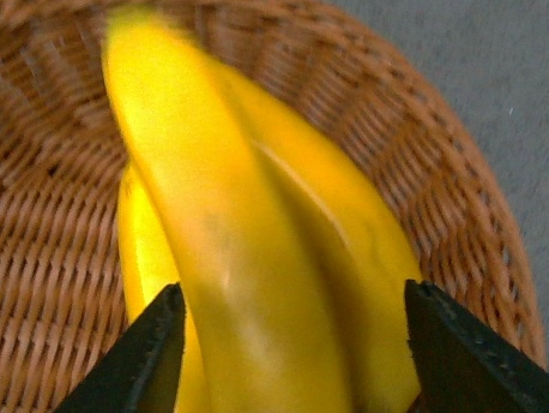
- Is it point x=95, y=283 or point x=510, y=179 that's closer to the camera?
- Point x=95, y=283, I think.
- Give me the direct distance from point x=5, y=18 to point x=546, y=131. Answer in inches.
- Straight line: 11.5 inches.
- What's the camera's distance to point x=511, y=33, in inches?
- Approximately 12.5 inches.
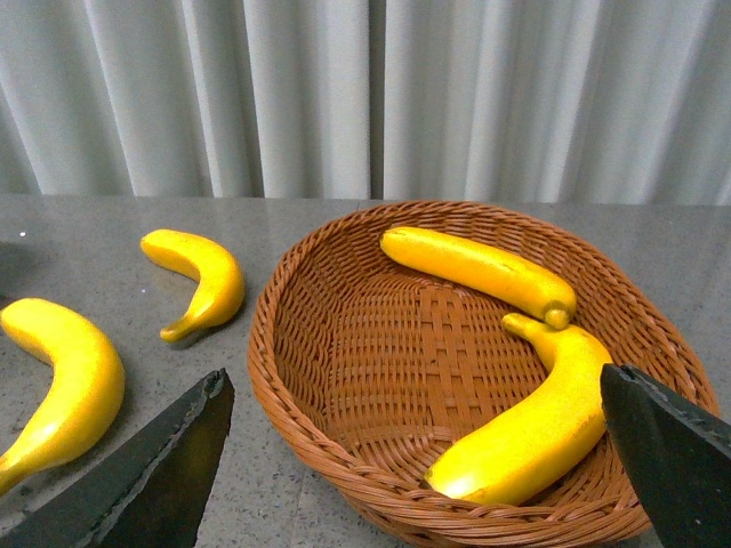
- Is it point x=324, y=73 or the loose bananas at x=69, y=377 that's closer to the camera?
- The loose bananas at x=69, y=377, I think.
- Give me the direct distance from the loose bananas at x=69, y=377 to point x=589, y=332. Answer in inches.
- Straight line: 13.8 inches.
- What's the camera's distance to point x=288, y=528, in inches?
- Approximately 9.2 inches.
